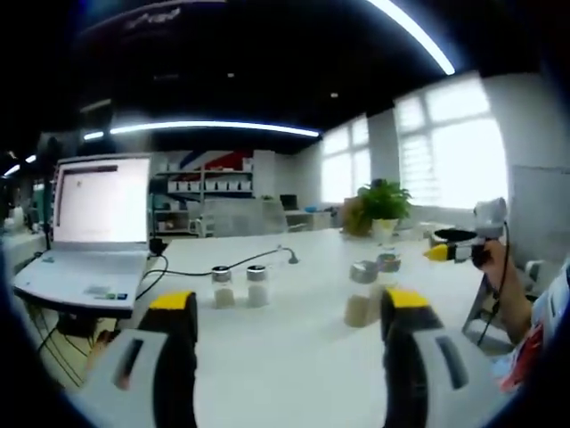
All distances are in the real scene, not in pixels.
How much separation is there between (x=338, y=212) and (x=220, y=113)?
333.0 cm

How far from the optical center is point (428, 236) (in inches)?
39.56

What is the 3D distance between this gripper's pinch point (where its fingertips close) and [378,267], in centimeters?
24.9

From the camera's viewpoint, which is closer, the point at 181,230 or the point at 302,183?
the point at 181,230

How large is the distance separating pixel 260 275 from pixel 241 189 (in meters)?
4.955

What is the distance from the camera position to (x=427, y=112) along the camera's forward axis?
1.841 m

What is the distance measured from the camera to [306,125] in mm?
4256

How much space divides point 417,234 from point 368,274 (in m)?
1.016

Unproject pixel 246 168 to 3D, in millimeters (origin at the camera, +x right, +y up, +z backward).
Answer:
(-1253, 1220, -5175)

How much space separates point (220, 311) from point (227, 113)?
160.75 inches

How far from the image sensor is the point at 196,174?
15.303 ft

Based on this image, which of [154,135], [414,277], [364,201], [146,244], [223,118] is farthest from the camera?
[154,135]

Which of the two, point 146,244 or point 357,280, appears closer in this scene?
point 357,280

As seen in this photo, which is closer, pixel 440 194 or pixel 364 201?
pixel 364 201

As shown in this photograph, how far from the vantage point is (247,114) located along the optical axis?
3.631 metres

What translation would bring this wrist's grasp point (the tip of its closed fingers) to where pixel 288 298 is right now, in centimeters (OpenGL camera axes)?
(-0.2, -16.6, -30.5)

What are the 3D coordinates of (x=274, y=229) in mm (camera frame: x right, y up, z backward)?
(-188, -227, -2324)

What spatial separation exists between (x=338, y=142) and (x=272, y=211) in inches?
102.08

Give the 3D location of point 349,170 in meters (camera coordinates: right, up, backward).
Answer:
(1.235, 0.839, -3.653)

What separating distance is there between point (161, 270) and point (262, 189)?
4.924m

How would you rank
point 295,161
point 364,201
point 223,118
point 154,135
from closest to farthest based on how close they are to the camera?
point 364,201, point 223,118, point 154,135, point 295,161

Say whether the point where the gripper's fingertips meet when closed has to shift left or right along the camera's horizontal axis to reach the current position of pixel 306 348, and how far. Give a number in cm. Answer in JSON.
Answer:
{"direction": "right", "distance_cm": 3.1}

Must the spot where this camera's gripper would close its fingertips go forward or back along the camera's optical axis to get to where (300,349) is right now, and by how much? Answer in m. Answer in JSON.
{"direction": "forward", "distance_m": 0.122}

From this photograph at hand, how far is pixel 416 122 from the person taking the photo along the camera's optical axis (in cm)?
207.0

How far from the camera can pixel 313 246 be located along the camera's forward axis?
38.17 inches

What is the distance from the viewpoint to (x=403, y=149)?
7.866 feet

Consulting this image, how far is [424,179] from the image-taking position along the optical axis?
2107 mm
